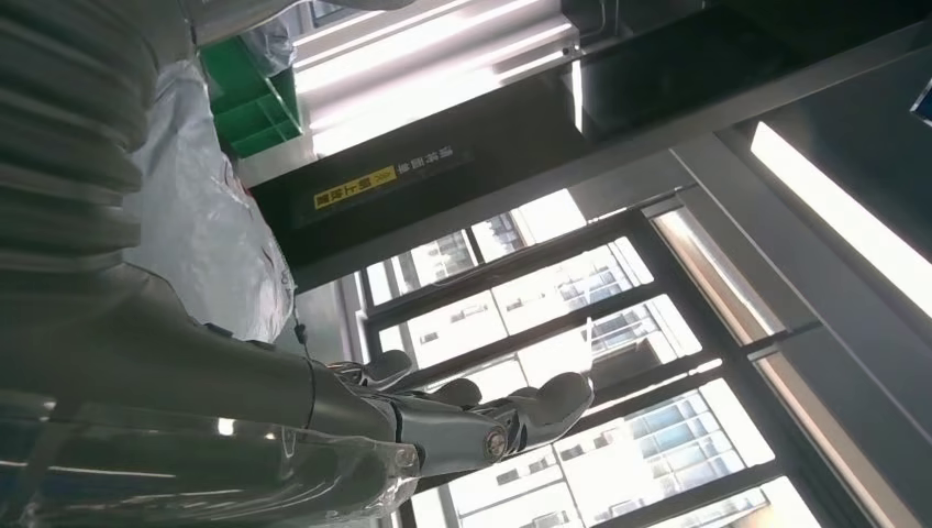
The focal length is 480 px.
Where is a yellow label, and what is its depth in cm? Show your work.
Location: (364, 184)
Opposite edges: (314, 203), (395, 171)
Span in the image = sqrt((395 - 314)^2 + (203 - 171)^2) = 87 px
Real span: about 8.6 cm
Depth = focal length * real span / span in the image = 480 * 8.6 / 87 = 47.4 cm
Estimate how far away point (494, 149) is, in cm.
45.2
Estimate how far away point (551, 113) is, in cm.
45.8
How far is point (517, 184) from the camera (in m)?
0.428
